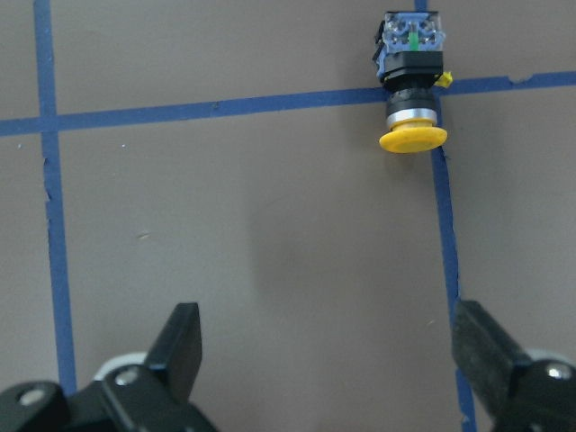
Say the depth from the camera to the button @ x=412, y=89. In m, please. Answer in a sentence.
Measured from the camera, the button @ x=412, y=89 is 0.242m away.
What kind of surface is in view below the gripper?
A flat grey-brown surface marked with blue tape
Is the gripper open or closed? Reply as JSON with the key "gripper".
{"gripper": "open"}
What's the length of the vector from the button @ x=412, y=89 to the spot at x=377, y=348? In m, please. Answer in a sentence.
The 3D distance between the button @ x=412, y=89 and the spot at x=377, y=348 comes to 0.158m.
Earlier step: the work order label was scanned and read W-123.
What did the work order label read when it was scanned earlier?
W-123
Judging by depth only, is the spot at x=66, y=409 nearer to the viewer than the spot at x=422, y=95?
Yes
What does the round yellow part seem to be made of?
Plastic
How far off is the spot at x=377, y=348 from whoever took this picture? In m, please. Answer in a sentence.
Measured from the camera, the spot at x=377, y=348 is 0.262m away.
